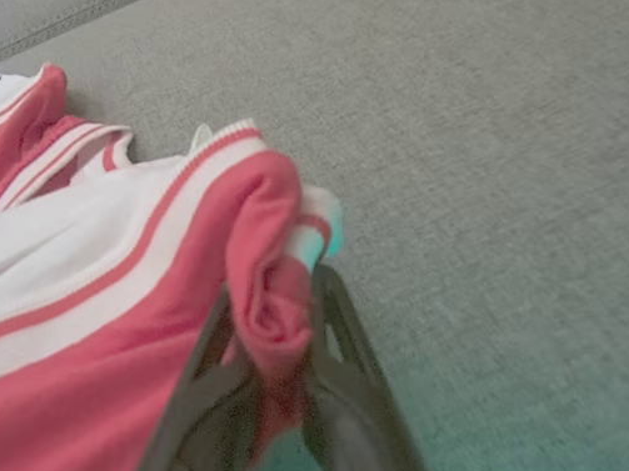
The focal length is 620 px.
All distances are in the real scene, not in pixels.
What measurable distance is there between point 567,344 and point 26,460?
0.353 ft

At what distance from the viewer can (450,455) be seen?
0.120 metres

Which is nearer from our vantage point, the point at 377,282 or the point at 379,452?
the point at 379,452

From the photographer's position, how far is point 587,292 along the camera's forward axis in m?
0.138

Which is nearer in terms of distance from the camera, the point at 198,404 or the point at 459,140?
the point at 198,404

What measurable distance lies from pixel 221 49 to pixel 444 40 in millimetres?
94

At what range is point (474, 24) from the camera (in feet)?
0.735

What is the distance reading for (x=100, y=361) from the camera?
10.7 cm

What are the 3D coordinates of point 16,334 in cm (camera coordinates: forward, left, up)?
(12.6, 6.3, -2.1)

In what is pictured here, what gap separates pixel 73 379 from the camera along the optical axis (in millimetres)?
106

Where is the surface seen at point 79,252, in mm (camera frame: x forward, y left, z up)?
(139, 54, -4)

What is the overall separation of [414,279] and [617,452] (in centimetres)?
5.5

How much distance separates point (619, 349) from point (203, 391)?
0.298 ft

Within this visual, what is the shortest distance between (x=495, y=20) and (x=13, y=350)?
189mm

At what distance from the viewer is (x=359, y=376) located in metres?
0.083

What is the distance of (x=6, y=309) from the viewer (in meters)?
0.132

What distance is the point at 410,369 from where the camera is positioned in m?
0.134

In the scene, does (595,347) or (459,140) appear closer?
(595,347)

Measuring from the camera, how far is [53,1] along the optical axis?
0.512 meters

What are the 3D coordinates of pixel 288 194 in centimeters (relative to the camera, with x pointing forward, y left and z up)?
(10.3, 0.4, 0.7)

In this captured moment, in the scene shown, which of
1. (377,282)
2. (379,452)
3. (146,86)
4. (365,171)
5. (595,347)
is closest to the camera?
(379,452)

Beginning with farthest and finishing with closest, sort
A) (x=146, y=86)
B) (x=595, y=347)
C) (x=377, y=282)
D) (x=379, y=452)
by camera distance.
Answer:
(x=146, y=86)
(x=377, y=282)
(x=595, y=347)
(x=379, y=452)

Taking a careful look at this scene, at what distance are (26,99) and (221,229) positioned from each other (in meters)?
0.156
